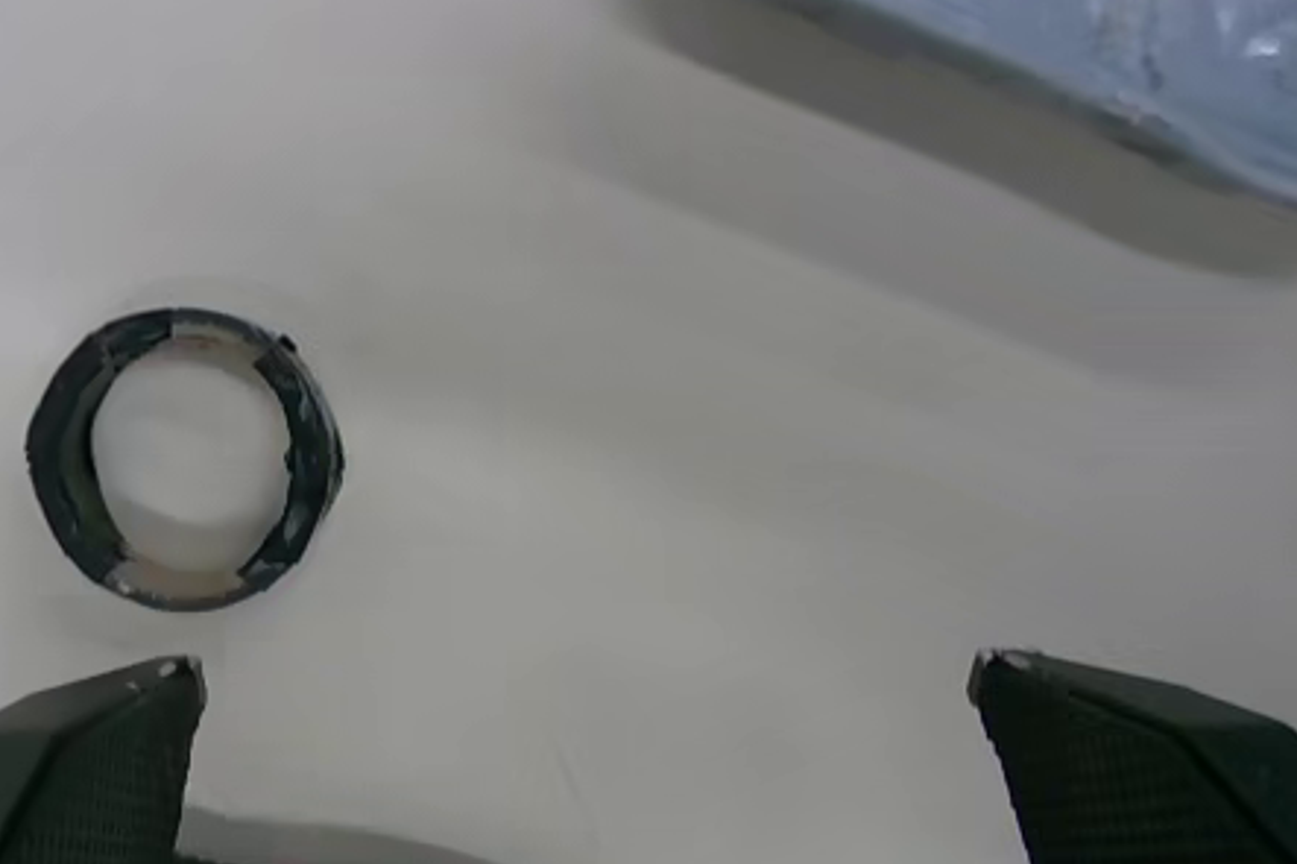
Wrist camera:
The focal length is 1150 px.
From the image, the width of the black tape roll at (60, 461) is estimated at 0.04 meters.
